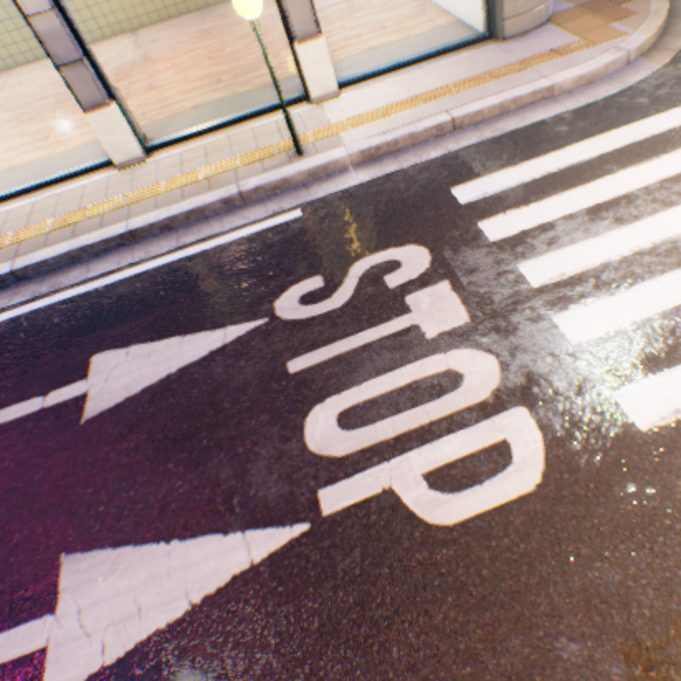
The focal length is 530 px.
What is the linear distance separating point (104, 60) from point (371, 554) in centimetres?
1246

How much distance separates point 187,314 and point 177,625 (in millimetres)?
2859

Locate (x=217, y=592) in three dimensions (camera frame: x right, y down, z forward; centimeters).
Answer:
(-75, 156, 350)

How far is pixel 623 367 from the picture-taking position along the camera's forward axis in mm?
3678

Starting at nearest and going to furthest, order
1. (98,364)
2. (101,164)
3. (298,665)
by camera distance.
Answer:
(298,665)
(98,364)
(101,164)

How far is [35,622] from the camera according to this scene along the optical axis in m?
3.73

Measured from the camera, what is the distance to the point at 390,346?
14.5 feet

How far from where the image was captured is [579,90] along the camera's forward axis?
633 centimetres

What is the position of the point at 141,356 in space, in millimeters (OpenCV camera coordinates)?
(-1839, 128, 5191)

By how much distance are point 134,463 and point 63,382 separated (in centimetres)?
143

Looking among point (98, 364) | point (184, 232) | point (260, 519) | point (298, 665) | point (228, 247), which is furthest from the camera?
point (184, 232)

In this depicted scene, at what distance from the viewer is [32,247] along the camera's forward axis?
6.74 meters

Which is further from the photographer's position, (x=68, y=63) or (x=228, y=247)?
(x=68, y=63)

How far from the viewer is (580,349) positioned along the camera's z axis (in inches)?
153

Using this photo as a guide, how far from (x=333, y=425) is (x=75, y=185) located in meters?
5.81

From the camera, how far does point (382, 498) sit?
3.58m

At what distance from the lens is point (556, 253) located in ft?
15.1

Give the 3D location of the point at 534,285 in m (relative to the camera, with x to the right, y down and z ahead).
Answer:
(1.70, -0.49, 4.42)

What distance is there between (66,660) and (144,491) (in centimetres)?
107

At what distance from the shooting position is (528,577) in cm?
301

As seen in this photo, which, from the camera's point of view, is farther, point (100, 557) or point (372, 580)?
point (100, 557)

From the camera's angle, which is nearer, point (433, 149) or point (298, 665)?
point (298, 665)

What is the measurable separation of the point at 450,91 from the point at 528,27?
1891 mm
